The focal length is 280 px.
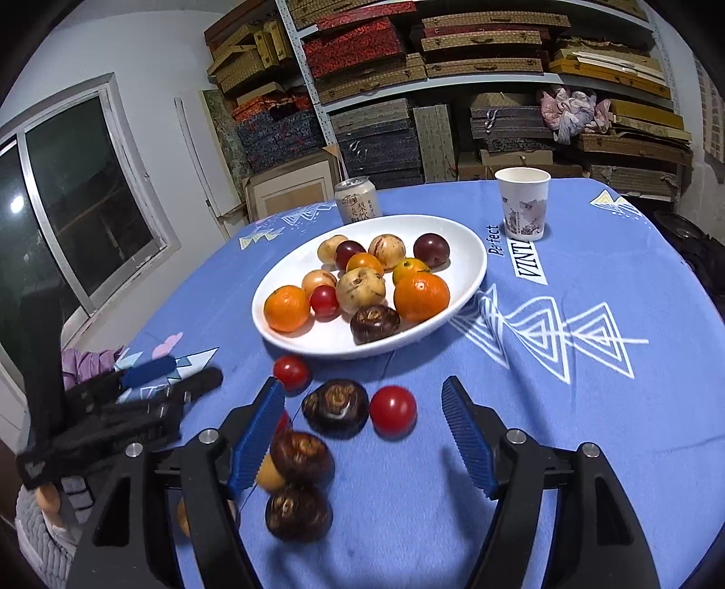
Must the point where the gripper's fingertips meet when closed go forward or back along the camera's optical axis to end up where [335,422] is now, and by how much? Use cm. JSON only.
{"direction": "forward", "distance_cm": 4.7}

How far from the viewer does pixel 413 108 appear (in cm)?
104.1

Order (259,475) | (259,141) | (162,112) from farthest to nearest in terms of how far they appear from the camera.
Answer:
(259,141), (162,112), (259,475)

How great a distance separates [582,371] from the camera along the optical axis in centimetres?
15.7

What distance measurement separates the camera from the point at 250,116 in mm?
1287

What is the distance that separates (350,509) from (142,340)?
46.7 cm

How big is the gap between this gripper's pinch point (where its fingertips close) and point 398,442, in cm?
7.0

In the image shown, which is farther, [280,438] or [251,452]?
[280,438]

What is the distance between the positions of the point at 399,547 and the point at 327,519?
4.6 centimetres

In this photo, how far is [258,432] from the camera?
0.285ft

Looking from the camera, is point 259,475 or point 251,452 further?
point 259,475

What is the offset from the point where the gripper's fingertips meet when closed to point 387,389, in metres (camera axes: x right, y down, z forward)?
(0.014, 0.016, 0.048)

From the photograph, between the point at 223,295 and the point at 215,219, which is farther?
the point at 215,219

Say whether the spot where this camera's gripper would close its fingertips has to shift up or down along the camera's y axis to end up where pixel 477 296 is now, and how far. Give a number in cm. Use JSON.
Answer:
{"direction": "up", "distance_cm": 4.8}

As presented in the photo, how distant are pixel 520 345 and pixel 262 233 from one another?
1.890 feet

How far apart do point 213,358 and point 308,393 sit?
0.155 meters

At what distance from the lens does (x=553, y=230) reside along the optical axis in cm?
31.1

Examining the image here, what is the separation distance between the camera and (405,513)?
0.131 m

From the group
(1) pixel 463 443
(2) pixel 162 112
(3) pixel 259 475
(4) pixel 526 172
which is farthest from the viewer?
(2) pixel 162 112

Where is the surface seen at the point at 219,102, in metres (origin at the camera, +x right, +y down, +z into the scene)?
(-0.885, -1.265, 1.187)

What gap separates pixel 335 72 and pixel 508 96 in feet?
2.593

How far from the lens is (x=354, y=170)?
132.8 centimetres

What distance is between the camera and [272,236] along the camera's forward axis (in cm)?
57.0

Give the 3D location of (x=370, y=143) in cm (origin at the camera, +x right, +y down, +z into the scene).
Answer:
(3.1, -81.7, 120.5)

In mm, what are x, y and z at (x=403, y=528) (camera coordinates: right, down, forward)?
(22, 126, 124)

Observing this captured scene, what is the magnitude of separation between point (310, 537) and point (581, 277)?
32.8cm

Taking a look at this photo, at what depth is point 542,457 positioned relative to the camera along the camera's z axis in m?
0.062
